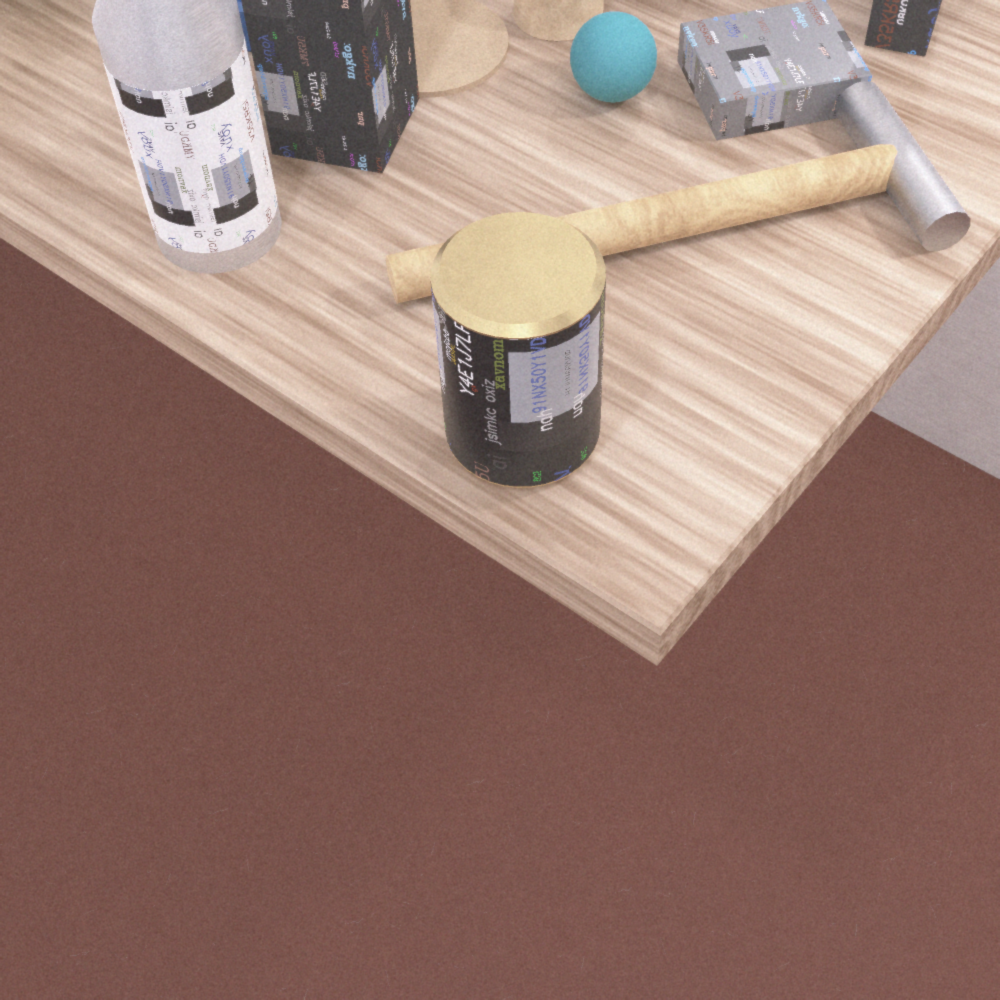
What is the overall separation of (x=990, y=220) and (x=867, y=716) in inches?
35.27

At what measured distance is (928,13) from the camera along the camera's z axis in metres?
0.838

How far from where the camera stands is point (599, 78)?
2.673 feet

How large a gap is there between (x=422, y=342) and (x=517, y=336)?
0.496ft

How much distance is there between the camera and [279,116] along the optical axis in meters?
0.802

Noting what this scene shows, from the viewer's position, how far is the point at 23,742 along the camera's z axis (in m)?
1.591

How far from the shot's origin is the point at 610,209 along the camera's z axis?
75.6 cm

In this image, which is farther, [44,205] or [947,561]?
[947,561]

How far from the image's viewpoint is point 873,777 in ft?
5.038

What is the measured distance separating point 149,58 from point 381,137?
0.165 metres

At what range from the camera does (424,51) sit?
872mm

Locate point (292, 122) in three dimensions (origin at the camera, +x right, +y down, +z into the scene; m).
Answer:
(-0.114, -0.207, 0.803)

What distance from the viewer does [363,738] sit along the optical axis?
62.25 inches

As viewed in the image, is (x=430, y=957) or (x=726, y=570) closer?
(x=726, y=570)

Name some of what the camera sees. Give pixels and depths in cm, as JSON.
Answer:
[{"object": "ball", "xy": [613, 56], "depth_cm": 80.7}, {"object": "hammer", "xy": [765, 195], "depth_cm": 76.4}]

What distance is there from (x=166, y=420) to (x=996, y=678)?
1.040 meters

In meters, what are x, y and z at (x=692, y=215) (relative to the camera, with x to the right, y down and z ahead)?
(0.100, -0.147, 0.759)
